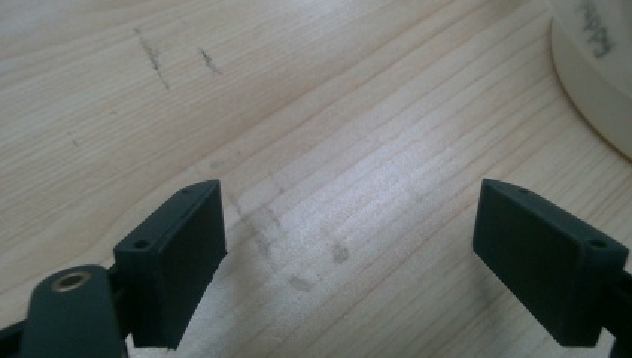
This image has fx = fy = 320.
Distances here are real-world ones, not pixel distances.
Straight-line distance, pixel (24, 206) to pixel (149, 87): 2.6 inches.
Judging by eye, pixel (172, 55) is 5.8 inches from the camera.
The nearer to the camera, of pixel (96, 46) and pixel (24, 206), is pixel (24, 206).
